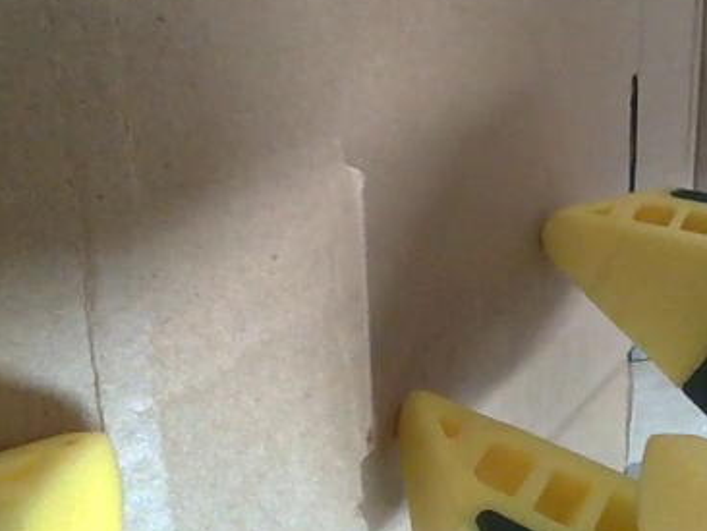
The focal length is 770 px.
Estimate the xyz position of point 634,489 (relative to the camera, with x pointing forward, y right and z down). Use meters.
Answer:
(0.144, 0.052, 0.041)

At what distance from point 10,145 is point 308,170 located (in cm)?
5.7

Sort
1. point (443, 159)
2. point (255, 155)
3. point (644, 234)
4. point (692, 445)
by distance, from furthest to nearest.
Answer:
1. point (644, 234)
2. point (443, 159)
3. point (255, 155)
4. point (692, 445)

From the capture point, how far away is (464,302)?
0.647 feet

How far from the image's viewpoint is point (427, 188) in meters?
0.175

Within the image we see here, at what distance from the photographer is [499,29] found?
0.623 ft

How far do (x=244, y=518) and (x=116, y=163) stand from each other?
0.233ft

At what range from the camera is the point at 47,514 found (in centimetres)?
7.8

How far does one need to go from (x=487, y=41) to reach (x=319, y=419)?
10.0 cm

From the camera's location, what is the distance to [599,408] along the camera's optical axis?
0.941 ft

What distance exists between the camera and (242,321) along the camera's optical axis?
136mm

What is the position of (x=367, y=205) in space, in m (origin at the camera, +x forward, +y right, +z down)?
(0.159, 0.003, -0.013)

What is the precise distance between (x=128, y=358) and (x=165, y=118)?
0.037 m

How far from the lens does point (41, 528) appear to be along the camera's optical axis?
0.078 metres

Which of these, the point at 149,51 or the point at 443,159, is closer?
the point at 149,51

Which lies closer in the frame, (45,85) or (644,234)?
(45,85)

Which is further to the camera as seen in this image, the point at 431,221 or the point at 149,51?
the point at 431,221

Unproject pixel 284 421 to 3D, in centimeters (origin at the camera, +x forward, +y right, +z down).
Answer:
(15.0, -1.3, 3.0)

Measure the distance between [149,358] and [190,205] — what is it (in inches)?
0.97

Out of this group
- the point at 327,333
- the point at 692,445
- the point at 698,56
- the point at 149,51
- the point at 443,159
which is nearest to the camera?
the point at 692,445

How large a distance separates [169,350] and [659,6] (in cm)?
24.2

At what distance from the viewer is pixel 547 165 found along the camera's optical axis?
0.224m

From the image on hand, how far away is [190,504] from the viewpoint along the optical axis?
0.134m
